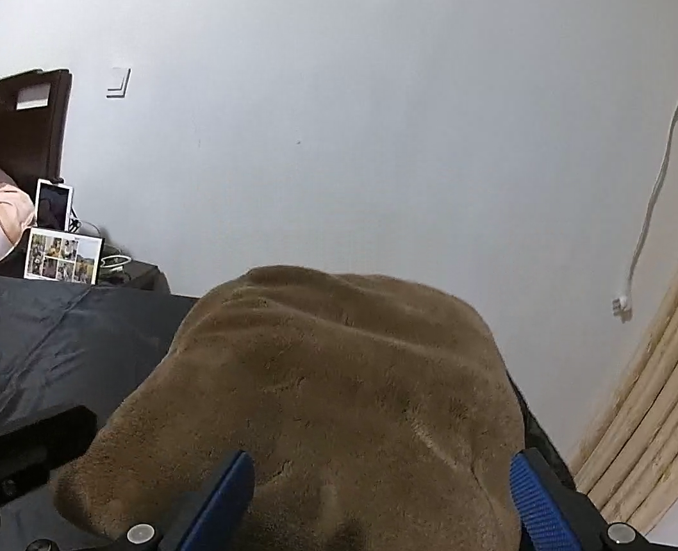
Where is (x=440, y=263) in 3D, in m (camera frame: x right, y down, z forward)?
(0.253, -0.033, 0.975)

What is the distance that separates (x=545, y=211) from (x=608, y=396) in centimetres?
61.9

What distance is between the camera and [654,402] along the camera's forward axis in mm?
809

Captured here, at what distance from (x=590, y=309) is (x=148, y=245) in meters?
1.281

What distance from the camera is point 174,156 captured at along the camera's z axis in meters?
1.021

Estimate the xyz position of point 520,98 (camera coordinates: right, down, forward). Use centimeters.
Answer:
(42.0, -45.3, 83.1)

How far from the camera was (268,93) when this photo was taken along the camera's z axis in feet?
3.082

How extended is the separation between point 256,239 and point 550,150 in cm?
78.3

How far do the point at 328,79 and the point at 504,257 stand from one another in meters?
0.626

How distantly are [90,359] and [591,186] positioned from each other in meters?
1.074

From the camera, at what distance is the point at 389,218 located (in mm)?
969

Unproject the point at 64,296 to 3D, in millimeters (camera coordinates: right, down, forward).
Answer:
(-397, 11, 473)

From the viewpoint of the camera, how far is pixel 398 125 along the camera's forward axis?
0.908 meters

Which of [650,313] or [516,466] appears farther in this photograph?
[650,313]

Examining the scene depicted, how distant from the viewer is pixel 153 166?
40.91 inches

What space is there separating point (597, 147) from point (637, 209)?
0.204 m

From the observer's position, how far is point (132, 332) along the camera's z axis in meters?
0.428

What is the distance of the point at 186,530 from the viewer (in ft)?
0.218

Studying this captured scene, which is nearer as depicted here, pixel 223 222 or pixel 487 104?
pixel 487 104

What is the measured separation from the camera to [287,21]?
881 millimetres

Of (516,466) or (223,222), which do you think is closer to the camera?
(516,466)
